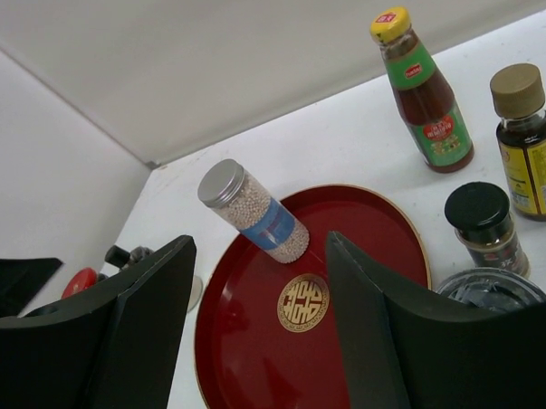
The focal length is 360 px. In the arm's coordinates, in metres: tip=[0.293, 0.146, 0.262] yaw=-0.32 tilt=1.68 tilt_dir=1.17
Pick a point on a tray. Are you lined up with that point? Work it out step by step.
Tray: at (268, 352)
Going straight down, the gripper lands at: (444, 396)
Offset right in the image ≈ -0.168 m
Offset up in the image ≈ 0.079 m
Image right, in the arm's axes = (cos(yaw), sin(yaw)) = (cos(-0.32), sin(-0.32)) = (0.949, -0.315)
Image up, in the arm's axes = (-sin(yaw), cos(yaw)) = (0.315, 0.949)
Move = offset right × image right + offset up × image up = -0.168 × (0.949, -0.315) + 0.079 × (0.315, 0.949) = (-0.135, 0.128) m
New position = tip + move = (0.293, 0.146) + (-0.135, 0.128) = (0.158, 0.274) m
Length of the move = √((-0.135)² + 0.128²) = 0.186 m
Lined up (within 0.02 m)? 0.186 ≥ 0.02, so no
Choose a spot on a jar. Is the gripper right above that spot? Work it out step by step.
Jar: at (228, 189)
Going straight down, the gripper lands at: (444, 396)
Offset right in the image ≈ -0.108 m
Offset up in the image ≈ 0.179 m
Image right, in the arm's axes = (cos(yaw), sin(yaw)) = (cos(-0.32), sin(-0.32)) = (0.949, -0.315)
Image up, in the arm's axes = (-sin(yaw), cos(yaw)) = (0.315, 0.949)
Move = offset right × image right + offset up × image up = -0.108 × (0.949, -0.315) + 0.179 × (0.315, 0.949) = (-0.046, 0.204) m
New position = tip + move = (0.293, 0.146) + (-0.046, 0.204) = (0.247, 0.350) m
Length of the move = √((-0.046)² + 0.204²) = 0.209 m
Lined up (within 0.02 m)? 0.209 ≥ 0.02, so no
